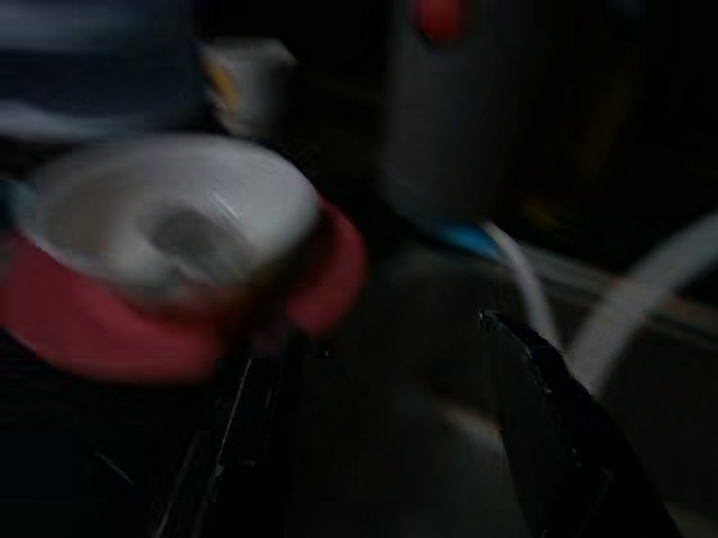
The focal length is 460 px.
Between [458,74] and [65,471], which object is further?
[458,74]

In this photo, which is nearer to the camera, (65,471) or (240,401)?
(240,401)

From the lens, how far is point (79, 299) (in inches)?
9.78

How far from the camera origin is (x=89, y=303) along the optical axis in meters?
0.247

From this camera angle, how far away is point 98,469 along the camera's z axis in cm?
19.2

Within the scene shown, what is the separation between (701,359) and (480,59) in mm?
267

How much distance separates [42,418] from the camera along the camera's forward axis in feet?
0.677

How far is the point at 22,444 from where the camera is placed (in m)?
0.196

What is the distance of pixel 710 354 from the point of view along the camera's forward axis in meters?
0.330

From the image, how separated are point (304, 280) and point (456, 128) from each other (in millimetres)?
151

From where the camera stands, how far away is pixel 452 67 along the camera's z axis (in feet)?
0.971

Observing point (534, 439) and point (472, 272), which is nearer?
point (534, 439)

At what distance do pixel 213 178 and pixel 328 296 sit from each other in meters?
0.116

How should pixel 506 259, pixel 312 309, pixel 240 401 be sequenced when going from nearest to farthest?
pixel 240 401
pixel 312 309
pixel 506 259

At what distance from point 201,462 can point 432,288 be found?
32.0cm

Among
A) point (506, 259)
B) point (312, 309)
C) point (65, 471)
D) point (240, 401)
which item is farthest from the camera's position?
point (506, 259)

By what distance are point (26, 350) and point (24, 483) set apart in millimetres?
75

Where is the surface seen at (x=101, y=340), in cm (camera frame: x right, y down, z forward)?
(-13.0, 4.1, 23.0)

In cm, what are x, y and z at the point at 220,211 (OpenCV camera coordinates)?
(-9.1, -3.2, 30.2)

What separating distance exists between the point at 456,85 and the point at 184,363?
9.34 inches

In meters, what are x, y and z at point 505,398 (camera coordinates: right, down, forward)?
(0.031, 0.029, 0.094)

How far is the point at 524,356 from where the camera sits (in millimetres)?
88

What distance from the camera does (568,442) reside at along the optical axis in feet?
0.230
